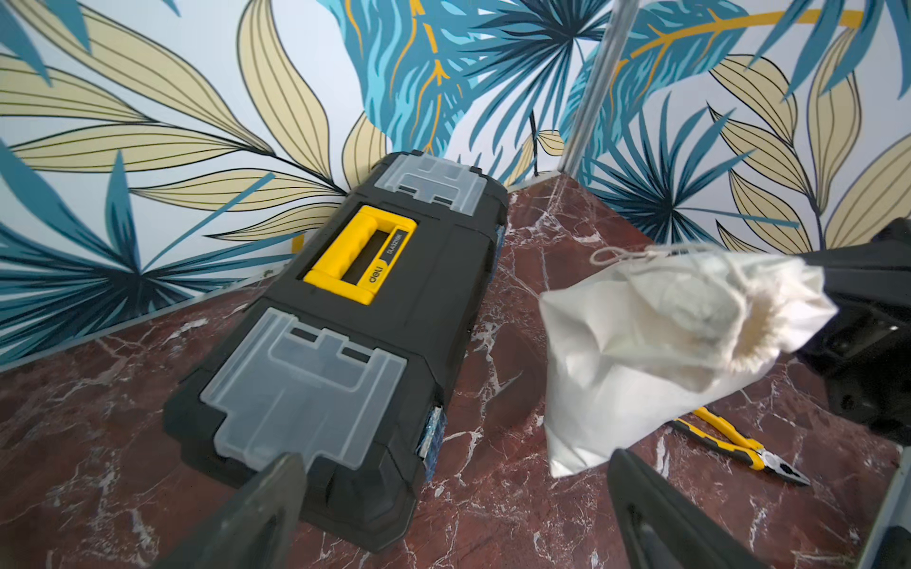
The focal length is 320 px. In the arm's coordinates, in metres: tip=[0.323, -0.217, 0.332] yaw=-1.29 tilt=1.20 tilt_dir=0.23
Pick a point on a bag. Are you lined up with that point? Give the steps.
Bag: pixel (641, 354)
Spot straight below the gripper: (416, 553)
Gap right in the image ≈ 0.120 m
Gap up in the image ≈ 0.073 m
Image right, in the arm's axes = (cos(yaw), sin(yaw)) = (cos(-1.29), sin(-1.29)) = (0.277, -0.961)
Image up, in the arm's axes = (-sin(yaw), cos(yaw)) = (0.961, 0.277)
Move = gap right × image right + gap up × image up = 0.120 × (0.277, -0.961) + 0.073 × (0.961, 0.277) = (0.103, -0.095) m
Goal = tip + move = (0.323, -0.217) + (0.103, -0.095) = (0.426, -0.312) m
Length of the move = √(0.103² + (-0.095)²) = 0.140 m
Lined up (within 0.02 m)? 0.140 ≥ 0.02, so no
